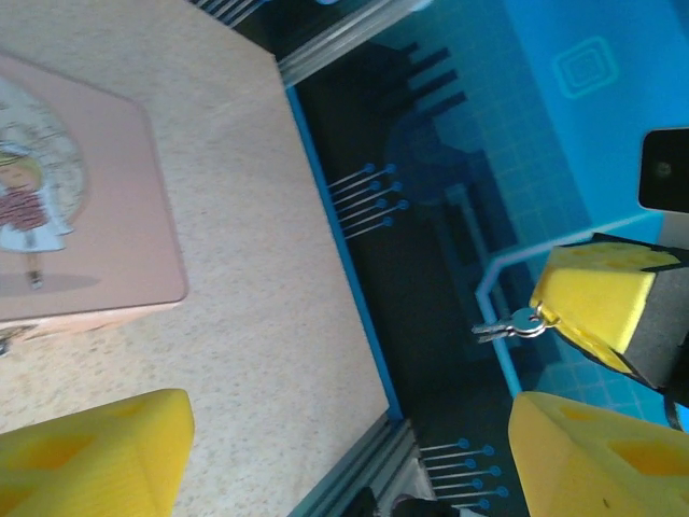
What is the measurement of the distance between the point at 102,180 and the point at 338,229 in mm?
559

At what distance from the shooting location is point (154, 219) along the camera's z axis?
326 mm

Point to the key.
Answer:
(506,326)

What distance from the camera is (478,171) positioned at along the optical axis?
0.72 m

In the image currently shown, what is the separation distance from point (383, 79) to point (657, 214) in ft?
1.67

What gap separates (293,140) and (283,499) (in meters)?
0.57

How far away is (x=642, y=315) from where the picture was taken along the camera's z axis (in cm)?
16.7

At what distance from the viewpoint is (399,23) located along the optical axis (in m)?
0.77

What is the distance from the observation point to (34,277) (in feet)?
0.78

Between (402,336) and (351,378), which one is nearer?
(351,378)

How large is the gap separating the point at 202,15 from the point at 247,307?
46.7 cm

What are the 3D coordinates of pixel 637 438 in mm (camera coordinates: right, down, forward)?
(49, 30, 69)

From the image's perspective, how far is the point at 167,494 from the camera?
0.08 m

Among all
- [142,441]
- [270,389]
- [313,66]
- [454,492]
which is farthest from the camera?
[313,66]

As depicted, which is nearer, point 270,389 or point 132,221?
point 132,221

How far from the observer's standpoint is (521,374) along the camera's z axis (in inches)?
27.79

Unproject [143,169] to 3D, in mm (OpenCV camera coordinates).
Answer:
(-160, -70, 332)

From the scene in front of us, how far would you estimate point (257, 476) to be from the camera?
0.44 m
